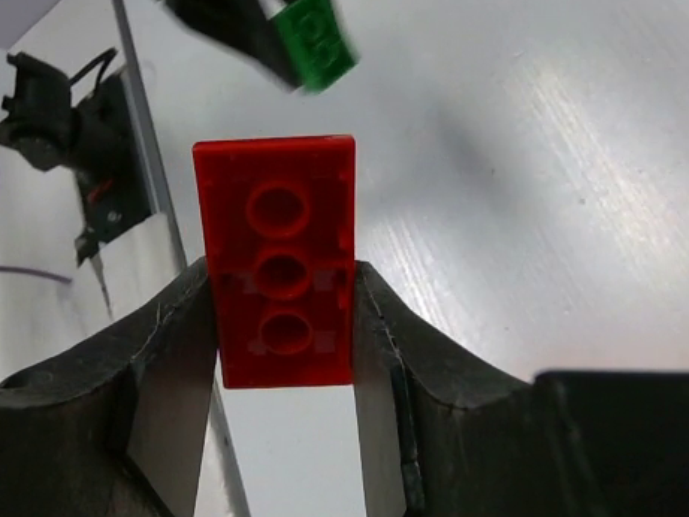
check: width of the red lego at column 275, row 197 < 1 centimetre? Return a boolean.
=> False
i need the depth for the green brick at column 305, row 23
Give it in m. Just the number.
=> 0.312
